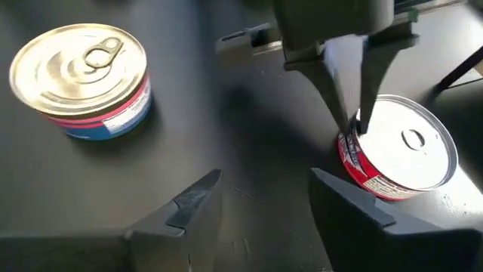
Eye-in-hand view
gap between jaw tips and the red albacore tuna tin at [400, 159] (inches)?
~4.8 in
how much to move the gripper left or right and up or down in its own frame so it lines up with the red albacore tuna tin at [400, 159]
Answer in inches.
4.0 in right; 0.8 in down
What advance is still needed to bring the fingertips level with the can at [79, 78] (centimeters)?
~7.5 cm
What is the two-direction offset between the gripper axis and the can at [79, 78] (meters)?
0.126 m left; 0.035 m up
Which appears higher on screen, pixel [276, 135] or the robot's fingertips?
pixel [276, 135]
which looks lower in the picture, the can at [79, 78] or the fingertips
the fingertips
